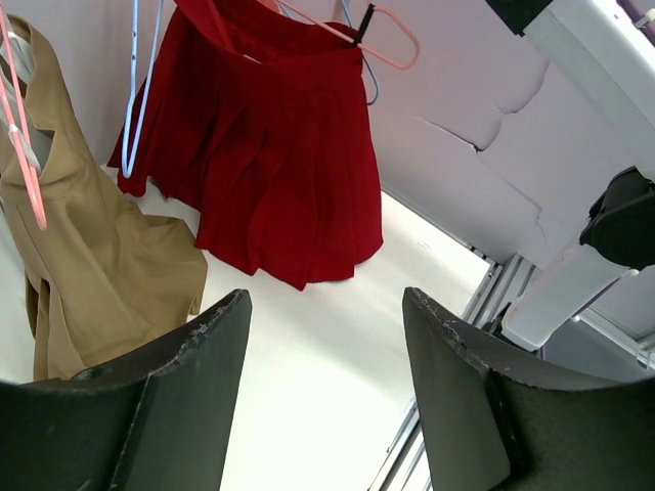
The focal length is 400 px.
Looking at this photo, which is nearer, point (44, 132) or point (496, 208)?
point (44, 132)

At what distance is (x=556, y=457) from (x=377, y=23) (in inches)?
33.36

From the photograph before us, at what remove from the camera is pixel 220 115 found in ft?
2.080

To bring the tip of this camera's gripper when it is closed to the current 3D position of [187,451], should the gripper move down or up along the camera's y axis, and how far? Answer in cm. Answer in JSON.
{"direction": "down", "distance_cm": 2.6}

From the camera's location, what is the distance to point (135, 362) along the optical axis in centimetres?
7.9

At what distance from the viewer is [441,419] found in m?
0.100

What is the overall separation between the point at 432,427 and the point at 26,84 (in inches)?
21.62

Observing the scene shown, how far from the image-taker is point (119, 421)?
0.192 ft

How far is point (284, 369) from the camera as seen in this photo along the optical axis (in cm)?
60.6

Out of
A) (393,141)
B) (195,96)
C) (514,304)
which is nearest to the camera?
(514,304)

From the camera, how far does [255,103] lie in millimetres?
539

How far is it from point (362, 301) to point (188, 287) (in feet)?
0.968

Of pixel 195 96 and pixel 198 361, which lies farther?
pixel 195 96

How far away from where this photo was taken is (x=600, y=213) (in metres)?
0.407

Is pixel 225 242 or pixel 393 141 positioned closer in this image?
pixel 225 242

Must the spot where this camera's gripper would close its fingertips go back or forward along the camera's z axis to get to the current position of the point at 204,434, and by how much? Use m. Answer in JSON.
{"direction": "back", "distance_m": 0.054}

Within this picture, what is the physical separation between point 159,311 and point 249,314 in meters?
0.515

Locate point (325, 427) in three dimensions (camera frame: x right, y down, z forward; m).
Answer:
(-0.007, 0.255, 0.570)

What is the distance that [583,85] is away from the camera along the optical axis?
349mm

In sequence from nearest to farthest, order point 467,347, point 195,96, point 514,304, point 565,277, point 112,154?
point 467,347 → point 565,277 → point 514,304 → point 195,96 → point 112,154

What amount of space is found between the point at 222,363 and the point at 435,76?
0.771 m

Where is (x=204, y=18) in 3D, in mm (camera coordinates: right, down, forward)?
(-156, -282, 486)

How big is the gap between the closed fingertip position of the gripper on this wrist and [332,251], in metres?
0.514

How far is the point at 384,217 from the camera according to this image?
84.6 cm

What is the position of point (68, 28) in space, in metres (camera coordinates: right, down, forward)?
(-0.379, -0.318, 0.571)

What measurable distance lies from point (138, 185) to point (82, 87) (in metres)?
0.174

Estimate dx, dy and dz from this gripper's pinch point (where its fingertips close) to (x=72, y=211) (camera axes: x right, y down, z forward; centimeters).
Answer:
(-23.2, -5.2, 20.9)
